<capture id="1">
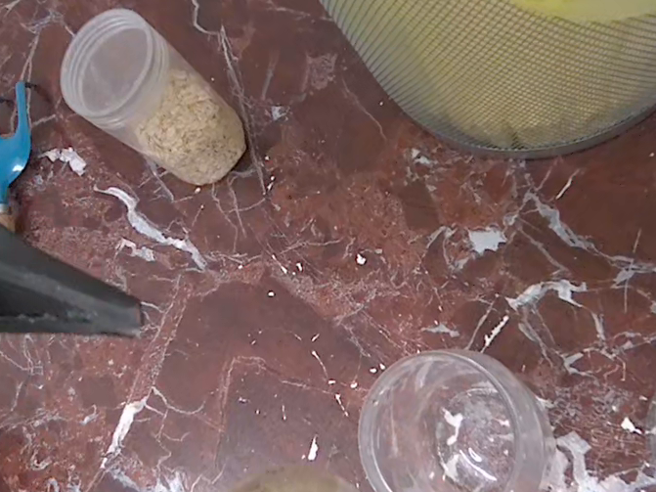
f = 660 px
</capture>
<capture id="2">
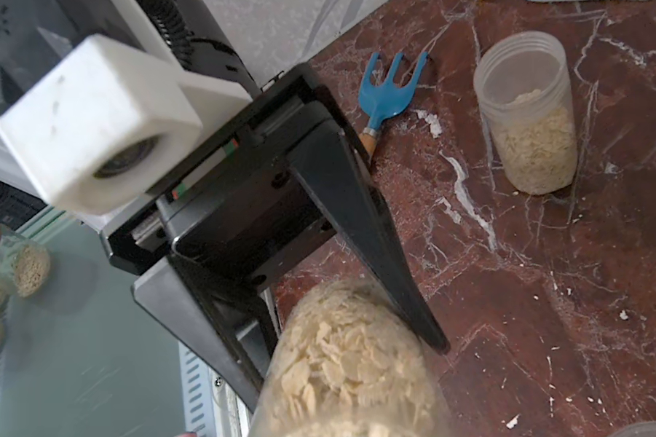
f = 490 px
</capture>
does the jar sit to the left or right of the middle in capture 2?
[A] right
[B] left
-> A
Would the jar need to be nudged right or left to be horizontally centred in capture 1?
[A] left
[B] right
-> B
